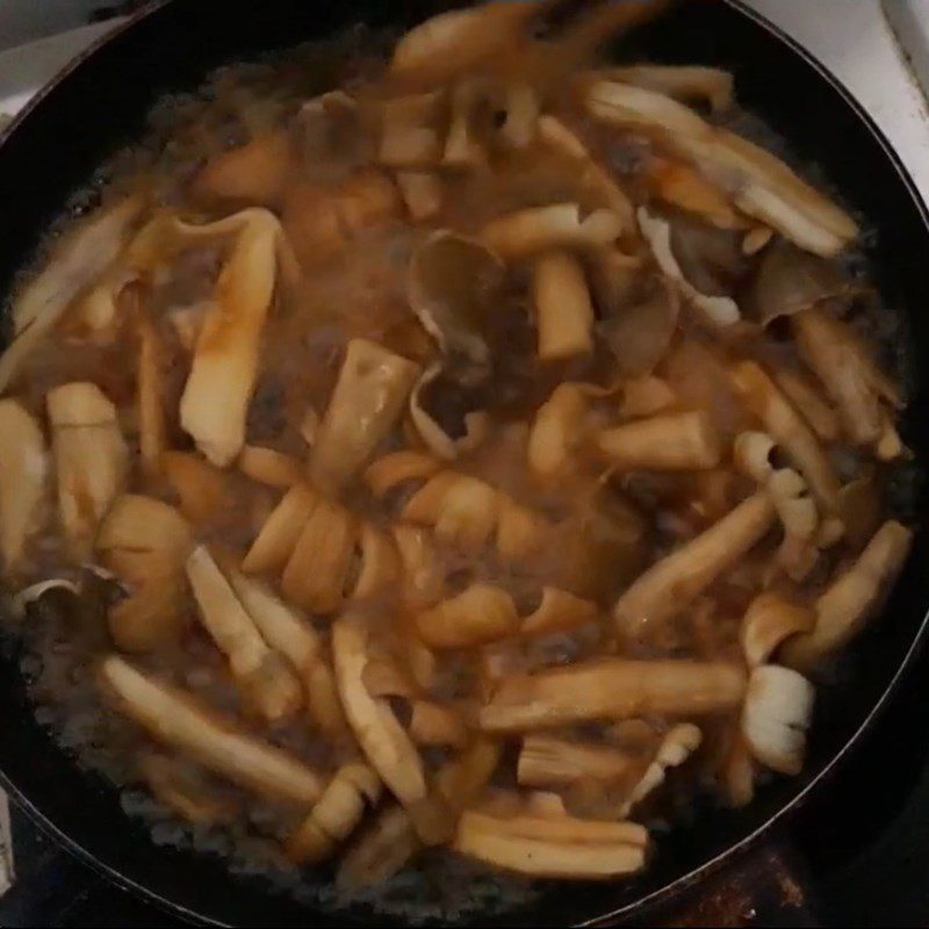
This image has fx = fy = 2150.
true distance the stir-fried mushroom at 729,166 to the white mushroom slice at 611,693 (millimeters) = 141
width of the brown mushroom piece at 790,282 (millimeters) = 26
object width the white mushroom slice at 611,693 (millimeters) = 15
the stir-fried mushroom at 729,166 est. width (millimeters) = 13
